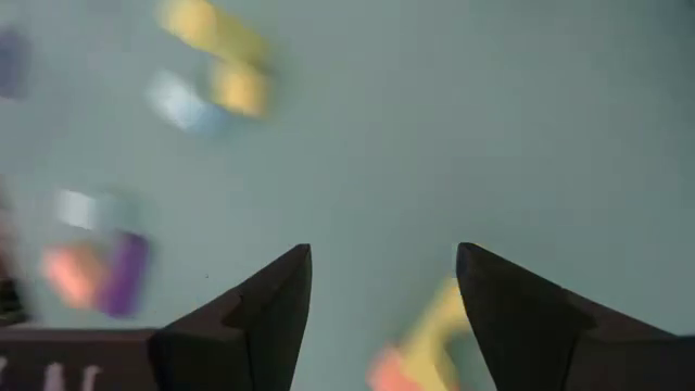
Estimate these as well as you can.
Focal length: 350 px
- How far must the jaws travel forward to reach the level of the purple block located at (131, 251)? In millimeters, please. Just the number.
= 172
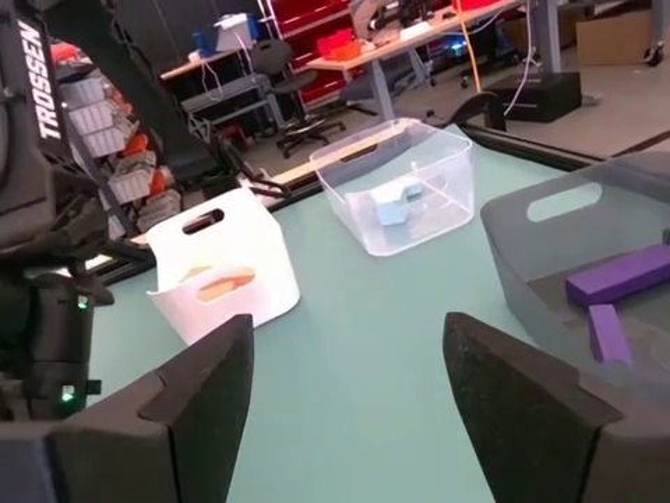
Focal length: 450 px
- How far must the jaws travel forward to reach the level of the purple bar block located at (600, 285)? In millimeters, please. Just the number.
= 188
